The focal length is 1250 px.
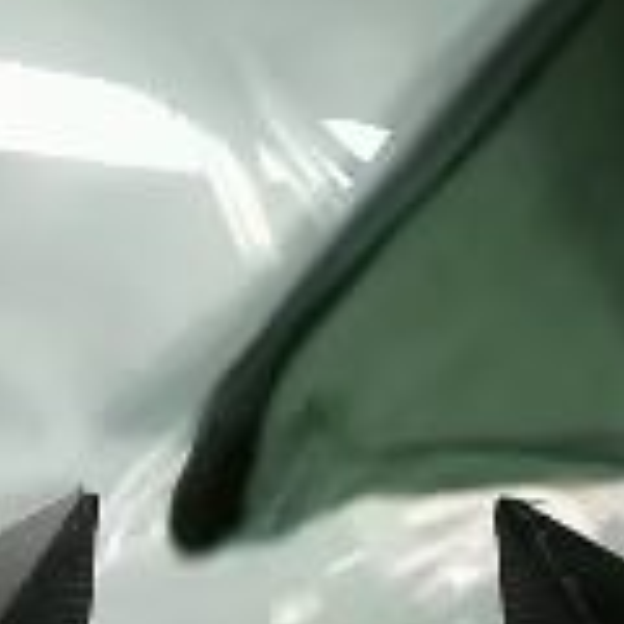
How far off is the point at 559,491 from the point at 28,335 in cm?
18.7

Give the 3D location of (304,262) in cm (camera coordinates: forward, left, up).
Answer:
(18.4, 0.1, 0.7)

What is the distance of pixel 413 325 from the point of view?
214 millimetres

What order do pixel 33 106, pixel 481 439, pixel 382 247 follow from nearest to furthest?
pixel 33 106
pixel 382 247
pixel 481 439

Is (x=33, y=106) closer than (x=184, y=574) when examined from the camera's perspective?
Yes

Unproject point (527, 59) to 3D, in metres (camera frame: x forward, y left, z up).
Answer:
(0.173, -0.030, 0.035)

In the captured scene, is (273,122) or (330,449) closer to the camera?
(273,122)

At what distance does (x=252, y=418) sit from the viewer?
212mm

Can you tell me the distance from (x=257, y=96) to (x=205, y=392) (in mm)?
61

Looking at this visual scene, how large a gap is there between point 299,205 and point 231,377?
0.123 ft

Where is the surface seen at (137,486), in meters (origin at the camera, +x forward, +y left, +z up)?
(0.210, 0.029, -0.029)

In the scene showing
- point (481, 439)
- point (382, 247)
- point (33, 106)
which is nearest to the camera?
point (33, 106)

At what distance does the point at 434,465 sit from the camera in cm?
26.5

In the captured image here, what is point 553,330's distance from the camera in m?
0.243

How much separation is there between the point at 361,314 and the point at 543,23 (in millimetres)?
57

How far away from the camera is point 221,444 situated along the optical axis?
8.40 inches

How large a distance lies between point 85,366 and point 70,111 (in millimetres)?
48

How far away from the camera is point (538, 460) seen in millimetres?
292

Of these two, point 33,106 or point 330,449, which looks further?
point 330,449

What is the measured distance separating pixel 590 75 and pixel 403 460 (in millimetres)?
99

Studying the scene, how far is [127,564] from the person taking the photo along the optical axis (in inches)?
9.08

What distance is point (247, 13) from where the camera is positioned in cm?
14.1

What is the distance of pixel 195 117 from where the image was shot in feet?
0.488
